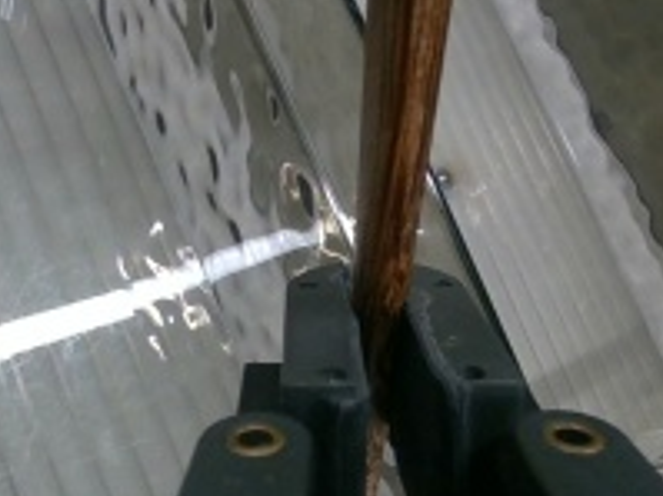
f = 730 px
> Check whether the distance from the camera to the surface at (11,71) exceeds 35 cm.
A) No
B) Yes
A)
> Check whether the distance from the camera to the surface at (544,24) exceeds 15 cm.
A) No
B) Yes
B)
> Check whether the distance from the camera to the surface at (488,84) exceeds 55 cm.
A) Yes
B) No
B)
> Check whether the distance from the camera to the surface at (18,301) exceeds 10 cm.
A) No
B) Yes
B)
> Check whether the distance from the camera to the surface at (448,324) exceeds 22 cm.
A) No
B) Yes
A)
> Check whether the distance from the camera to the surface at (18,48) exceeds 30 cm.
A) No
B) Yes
A)
